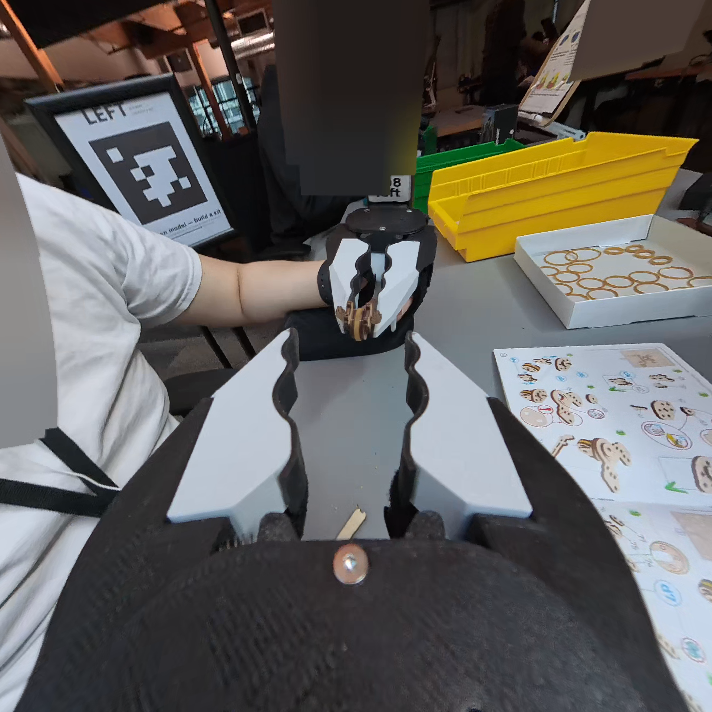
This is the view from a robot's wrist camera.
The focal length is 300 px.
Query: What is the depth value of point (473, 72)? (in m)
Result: Approx. 4.61m.
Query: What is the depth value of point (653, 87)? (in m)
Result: Approx. 2.13m.
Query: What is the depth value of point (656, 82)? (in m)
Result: Approx. 2.06m.
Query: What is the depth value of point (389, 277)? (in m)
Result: Approx. 0.22m.
